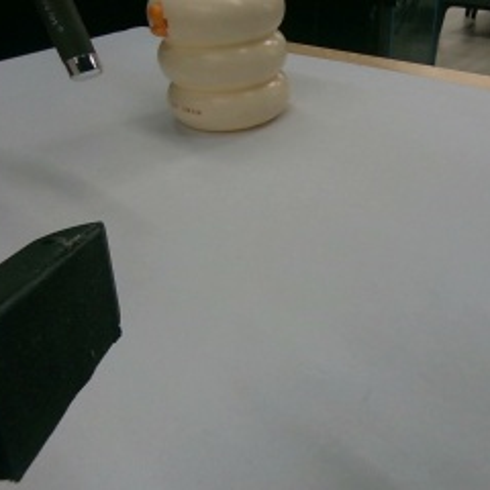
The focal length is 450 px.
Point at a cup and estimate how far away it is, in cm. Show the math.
Location: (223, 62)
Opposite edges: (162, 66), (282, 66)
Apparent span = 282 - 162 = 120 px
True span ≈ 9.1 cm
Distance = focal length × true span / apparent span = 450 × 9.1 / 120 = 34.1 cm
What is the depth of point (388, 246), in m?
0.23
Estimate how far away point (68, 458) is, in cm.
15.2
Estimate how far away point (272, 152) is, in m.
0.33
